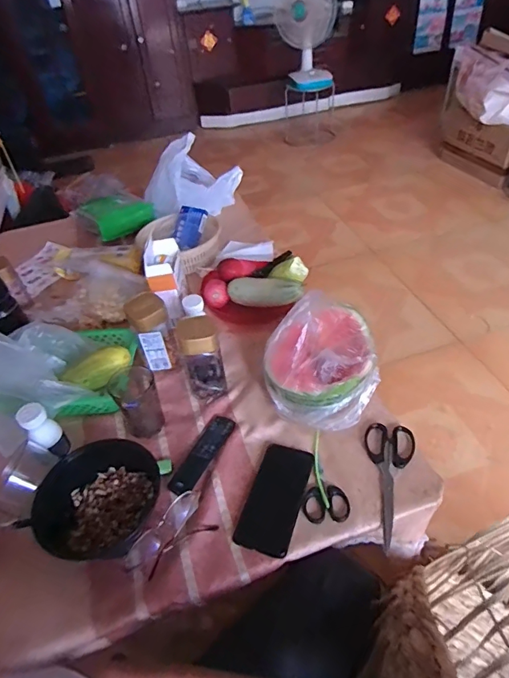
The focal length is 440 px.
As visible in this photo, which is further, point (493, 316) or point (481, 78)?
point (481, 78)

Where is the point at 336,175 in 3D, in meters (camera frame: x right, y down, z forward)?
(0.403, -0.804, 2.153)

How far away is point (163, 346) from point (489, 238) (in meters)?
1.501

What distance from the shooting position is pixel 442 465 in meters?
1.101

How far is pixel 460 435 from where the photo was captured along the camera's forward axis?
116.3 centimetres

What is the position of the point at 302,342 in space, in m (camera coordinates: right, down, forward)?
(0.073, 0.006, 0.663)

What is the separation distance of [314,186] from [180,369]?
157.8 cm

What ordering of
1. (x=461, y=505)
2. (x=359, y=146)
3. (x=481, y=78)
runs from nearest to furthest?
(x=461, y=505) → (x=481, y=78) → (x=359, y=146)

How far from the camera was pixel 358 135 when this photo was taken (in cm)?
238.8

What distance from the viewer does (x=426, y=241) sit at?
180.6 cm

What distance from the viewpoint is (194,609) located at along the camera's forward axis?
0.661m

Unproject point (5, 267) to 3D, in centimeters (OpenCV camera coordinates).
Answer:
(-51.7, -14.8, 91.3)

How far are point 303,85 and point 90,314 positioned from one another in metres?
2.230

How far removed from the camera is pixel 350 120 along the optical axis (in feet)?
8.463

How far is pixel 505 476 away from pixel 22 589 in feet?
3.522

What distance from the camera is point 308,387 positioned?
2.078 ft

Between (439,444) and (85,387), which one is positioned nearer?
(85,387)

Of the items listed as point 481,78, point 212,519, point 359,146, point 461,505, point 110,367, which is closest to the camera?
point 212,519

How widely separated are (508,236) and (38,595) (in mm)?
1879

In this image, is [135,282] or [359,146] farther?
[359,146]

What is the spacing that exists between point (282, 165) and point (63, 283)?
5.064ft

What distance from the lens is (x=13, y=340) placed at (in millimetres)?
762

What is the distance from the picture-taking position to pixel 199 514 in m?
0.621
